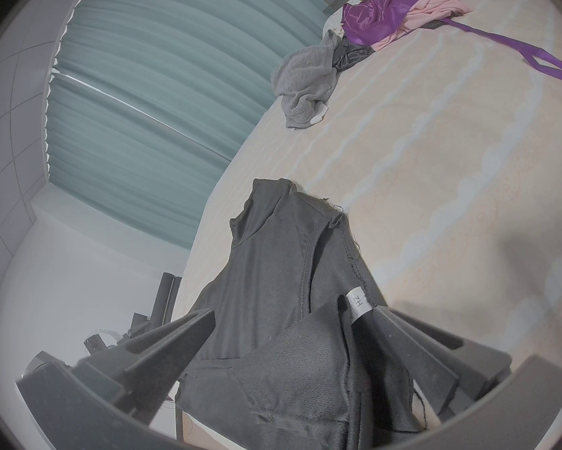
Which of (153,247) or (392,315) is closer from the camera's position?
(392,315)

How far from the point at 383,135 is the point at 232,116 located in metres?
1.574

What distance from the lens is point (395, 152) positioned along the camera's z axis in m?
0.134

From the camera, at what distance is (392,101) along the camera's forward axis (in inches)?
6.13

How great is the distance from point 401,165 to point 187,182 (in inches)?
82.99

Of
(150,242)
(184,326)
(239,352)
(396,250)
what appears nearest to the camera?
(184,326)

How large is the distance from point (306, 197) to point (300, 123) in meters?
0.206

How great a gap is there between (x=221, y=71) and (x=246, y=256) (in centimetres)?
157.6

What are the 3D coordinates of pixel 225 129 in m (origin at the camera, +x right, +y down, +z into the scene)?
(-0.516, -0.867, 1.434)

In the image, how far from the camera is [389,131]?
0.147 metres

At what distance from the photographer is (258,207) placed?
1.078 feet

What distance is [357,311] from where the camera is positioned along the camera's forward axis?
0.103 metres

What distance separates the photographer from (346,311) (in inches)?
4.22

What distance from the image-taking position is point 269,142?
527mm

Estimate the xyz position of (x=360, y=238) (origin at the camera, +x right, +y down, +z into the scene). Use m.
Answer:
(0.066, 0.011, 0.135)

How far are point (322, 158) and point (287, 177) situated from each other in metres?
0.082

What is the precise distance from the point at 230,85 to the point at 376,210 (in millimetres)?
1617

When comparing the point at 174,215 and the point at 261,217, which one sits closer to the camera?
the point at 261,217

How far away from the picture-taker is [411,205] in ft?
0.353

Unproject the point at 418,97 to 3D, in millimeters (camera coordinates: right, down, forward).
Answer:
(144, -137, 125)

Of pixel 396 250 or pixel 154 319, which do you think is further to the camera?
pixel 154 319

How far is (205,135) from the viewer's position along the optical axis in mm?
1455

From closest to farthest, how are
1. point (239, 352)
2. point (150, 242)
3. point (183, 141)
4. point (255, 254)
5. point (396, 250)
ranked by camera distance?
point (396, 250) → point (239, 352) → point (255, 254) → point (183, 141) → point (150, 242)
